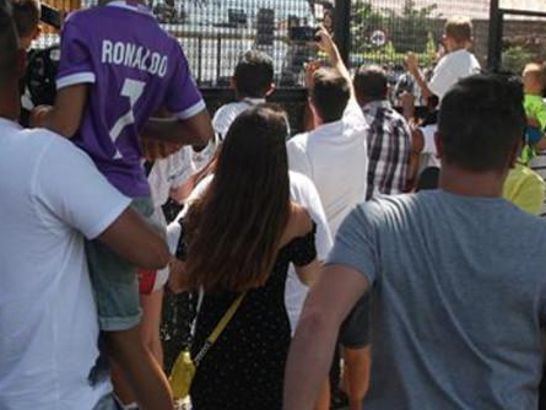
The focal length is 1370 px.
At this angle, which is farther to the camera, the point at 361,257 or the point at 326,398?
the point at 326,398

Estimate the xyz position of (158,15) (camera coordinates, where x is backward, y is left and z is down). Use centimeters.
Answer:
(-760, 63, -106)

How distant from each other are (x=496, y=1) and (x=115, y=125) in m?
7.81

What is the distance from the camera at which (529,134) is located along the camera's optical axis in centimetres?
1014

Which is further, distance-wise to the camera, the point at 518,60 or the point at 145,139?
the point at 518,60

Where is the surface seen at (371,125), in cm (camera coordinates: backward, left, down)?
(-840, -59, -48)

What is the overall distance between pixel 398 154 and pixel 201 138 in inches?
154

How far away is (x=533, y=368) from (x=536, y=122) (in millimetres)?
6716

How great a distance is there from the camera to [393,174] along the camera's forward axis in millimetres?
8457

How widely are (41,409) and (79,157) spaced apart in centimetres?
67

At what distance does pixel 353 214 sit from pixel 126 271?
0.66 m

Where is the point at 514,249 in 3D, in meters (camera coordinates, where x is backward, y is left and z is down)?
(-3.78, -0.65, 0.12)

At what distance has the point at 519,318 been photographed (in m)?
3.78

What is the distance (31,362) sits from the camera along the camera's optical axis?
3.56 m

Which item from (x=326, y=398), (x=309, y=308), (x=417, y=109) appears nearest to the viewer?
(x=309, y=308)

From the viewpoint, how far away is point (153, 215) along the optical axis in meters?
5.20

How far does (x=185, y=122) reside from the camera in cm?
465

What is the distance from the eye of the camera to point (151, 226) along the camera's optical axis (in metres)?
3.70

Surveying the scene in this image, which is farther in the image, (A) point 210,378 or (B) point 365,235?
(A) point 210,378

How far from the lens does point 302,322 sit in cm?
378

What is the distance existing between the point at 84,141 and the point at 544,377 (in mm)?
1591

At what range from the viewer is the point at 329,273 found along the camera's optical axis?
12.6ft

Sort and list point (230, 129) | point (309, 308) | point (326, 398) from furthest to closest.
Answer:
1. point (326, 398)
2. point (230, 129)
3. point (309, 308)
